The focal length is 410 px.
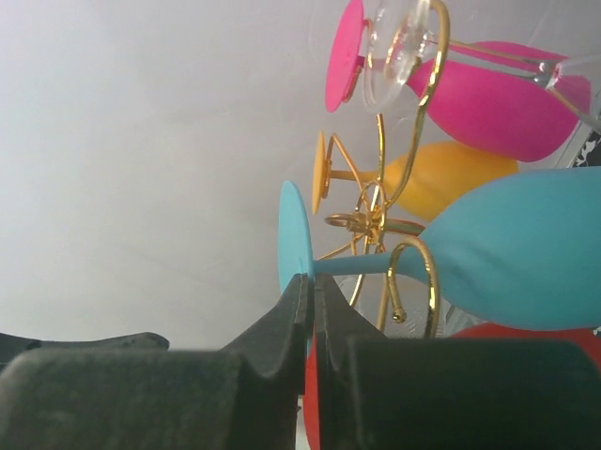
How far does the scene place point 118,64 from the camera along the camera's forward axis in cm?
43.9

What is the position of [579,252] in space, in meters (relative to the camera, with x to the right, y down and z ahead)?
(0.109, 0.011, 0.152)

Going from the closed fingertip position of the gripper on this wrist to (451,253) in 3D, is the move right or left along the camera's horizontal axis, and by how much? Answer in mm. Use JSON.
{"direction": "right", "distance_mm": 55}

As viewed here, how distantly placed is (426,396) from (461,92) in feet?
0.923

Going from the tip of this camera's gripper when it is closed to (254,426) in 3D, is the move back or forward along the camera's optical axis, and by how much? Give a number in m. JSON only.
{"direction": "back", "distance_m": 0.108}

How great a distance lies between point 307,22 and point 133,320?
49.4 cm

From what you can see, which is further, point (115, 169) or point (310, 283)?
point (115, 169)

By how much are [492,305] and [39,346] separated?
0.238 m

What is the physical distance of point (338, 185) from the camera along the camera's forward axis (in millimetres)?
544

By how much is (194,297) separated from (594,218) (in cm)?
55.8

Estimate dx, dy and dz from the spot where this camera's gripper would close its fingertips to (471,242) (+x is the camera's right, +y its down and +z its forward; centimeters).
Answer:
(6.3, -1.4, 0.9)

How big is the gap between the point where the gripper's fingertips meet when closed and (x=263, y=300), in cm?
50.8

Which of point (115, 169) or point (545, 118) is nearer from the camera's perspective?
point (545, 118)

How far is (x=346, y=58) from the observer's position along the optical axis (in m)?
0.272

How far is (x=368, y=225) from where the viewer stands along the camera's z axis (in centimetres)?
24.7

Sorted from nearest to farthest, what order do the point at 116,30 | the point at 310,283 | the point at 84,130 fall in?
the point at 310,283, the point at 116,30, the point at 84,130

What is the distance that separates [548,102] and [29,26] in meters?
0.473

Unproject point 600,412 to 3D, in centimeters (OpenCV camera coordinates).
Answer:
(2.3, 1.4, 2.9)

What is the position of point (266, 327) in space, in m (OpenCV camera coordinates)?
(-0.008, 0.023, 0.092)

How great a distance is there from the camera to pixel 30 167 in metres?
0.491

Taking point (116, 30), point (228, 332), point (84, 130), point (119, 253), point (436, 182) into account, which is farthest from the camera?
point (228, 332)

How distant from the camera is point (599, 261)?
0.498 ft

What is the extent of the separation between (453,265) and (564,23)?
1.501 ft

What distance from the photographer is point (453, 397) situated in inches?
1.19

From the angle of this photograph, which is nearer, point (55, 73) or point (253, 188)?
point (55, 73)

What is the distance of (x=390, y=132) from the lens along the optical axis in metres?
0.509

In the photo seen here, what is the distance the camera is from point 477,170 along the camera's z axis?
0.331 m
